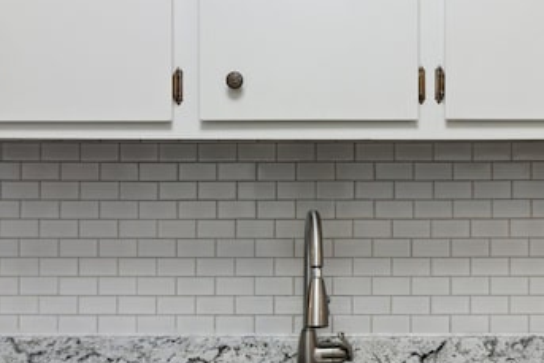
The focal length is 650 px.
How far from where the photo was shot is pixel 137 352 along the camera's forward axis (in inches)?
58.0

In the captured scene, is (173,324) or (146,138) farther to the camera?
(173,324)

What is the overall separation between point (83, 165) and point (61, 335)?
1.29 feet

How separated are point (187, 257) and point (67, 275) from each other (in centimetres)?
28

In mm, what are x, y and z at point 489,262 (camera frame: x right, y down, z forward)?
(495, 184, 1436)

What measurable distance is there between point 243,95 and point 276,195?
37cm

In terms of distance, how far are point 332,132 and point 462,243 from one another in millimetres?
481

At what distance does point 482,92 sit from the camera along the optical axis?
3.74 ft

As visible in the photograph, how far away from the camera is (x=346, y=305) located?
1.45 metres

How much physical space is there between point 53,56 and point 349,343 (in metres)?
0.84

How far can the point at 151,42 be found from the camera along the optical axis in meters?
1.19

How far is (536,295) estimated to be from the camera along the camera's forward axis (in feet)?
4.66

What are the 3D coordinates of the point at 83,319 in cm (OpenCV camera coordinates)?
(-43, 32, 150)

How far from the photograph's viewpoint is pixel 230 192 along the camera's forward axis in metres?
1.49

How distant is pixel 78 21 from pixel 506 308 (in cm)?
107

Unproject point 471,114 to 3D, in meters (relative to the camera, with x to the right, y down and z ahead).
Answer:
(0.36, -0.12, 1.14)

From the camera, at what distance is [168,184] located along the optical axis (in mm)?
1506

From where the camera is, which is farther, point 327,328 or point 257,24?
point 327,328

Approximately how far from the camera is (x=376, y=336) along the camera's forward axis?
1433 mm

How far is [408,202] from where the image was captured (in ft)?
4.79
